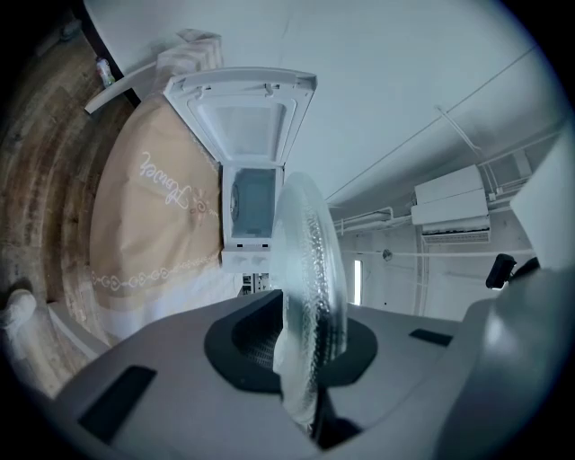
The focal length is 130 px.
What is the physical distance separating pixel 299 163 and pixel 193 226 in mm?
1347

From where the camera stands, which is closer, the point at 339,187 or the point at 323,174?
the point at 323,174

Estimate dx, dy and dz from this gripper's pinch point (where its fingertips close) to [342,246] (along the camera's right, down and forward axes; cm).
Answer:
(195.0, 60.6, 446.2)

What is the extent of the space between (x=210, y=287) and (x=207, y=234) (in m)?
0.174

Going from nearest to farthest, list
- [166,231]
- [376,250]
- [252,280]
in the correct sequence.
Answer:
[166,231] → [252,280] → [376,250]

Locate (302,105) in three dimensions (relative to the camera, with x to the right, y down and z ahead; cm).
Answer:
(2.6, -21.0, 18.5)

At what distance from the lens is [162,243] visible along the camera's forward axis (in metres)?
0.184

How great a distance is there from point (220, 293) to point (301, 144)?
121.8cm

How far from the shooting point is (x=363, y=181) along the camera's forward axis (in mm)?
1716

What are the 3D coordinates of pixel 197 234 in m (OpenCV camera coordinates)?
(-0.238, 0.018, 0.321)

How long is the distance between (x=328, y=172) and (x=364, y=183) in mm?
699

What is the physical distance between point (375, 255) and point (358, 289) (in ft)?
3.645

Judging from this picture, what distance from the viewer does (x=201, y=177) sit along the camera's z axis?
330 mm

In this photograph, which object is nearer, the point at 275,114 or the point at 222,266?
the point at 275,114

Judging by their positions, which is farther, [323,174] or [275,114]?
[323,174]

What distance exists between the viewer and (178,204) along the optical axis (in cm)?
23.3

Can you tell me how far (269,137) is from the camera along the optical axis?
0.300 m

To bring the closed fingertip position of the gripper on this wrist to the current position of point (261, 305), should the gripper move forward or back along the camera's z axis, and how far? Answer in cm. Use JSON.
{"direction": "back", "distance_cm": 2.7}

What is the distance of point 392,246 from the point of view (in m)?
2.589

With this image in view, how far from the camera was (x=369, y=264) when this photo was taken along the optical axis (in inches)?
126.27

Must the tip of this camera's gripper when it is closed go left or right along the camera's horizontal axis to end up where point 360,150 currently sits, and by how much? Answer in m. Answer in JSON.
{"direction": "right", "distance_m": 0.687}

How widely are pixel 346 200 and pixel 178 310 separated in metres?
2.926

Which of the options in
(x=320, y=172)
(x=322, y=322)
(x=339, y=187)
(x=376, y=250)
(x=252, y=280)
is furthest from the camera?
(x=376, y=250)

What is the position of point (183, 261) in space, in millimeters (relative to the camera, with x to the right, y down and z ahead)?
(-227, 74, 251)

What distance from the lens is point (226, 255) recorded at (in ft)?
1.597

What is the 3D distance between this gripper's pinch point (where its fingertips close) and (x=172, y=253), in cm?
25.1

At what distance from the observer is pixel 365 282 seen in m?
3.254
